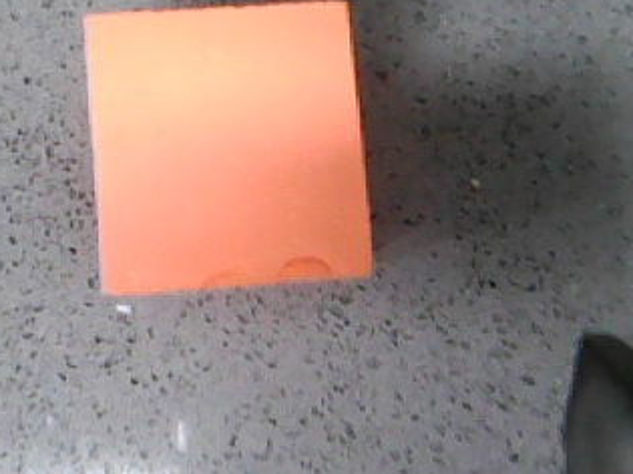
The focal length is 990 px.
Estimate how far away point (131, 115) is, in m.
0.215
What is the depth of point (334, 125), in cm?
21.7
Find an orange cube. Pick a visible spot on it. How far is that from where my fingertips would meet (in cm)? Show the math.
Where the fingertips would meet: at (298, 421), depth ~ 11.7 cm
Orange cube: at (228, 143), depth ~ 21.6 cm
Ahead = object depth - fingertip depth = 21.6 - 11.7 = 9.9 cm
Right of the fingertips ~ -1.3 cm
Down from the fingertips ~ -3.3 cm
Straight-line distance = sqrt(ahead**2 + right**2 + down**2) = sqrt(9.9**2 + (-1.3)**2 + (-3.3)**2) = 10.5 cm
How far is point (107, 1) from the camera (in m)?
0.279
